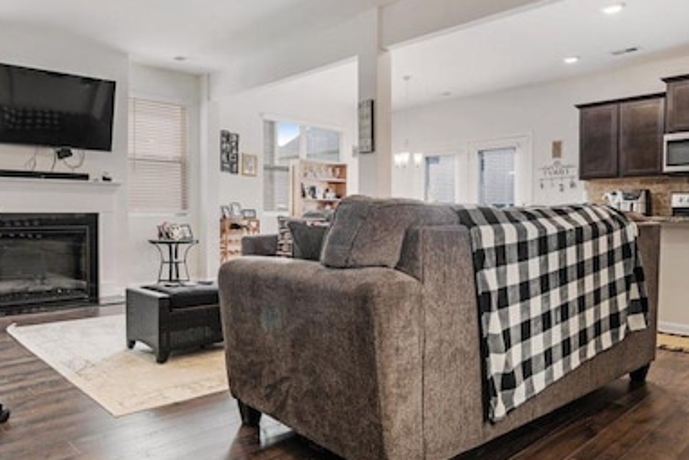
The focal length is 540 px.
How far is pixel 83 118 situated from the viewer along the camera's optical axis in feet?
17.5

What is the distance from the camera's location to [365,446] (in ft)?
5.70

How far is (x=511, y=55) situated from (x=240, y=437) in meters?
5.24

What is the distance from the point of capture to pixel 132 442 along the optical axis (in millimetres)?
2111

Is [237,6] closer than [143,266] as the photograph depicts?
Yes

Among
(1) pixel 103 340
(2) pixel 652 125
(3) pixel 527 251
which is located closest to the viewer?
(3) pixel 527 251

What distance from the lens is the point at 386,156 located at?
4754mm

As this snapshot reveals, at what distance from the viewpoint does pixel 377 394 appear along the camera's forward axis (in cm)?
166

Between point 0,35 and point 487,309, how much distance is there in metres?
5.26

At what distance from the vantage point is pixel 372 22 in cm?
469

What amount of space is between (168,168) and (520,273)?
5370 millimetres

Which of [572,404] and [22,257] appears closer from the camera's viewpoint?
[572,404]

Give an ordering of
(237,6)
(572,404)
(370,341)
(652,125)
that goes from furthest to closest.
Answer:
(652,125) > (237,6) > (572,404) > (370,341)

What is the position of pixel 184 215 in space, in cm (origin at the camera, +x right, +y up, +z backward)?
(-206, 19, -667)

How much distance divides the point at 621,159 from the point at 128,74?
5.36 meters

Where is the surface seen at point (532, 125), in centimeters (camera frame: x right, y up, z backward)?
(245, 140, -745)

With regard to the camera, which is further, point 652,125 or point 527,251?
point 652,125

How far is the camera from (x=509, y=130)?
767 cm

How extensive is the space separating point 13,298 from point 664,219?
5.84m

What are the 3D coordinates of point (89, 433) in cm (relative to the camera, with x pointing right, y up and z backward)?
(-109, -86, -217)

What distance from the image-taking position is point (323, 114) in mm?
8529

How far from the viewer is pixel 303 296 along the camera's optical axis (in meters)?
1.88

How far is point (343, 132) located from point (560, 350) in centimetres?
696
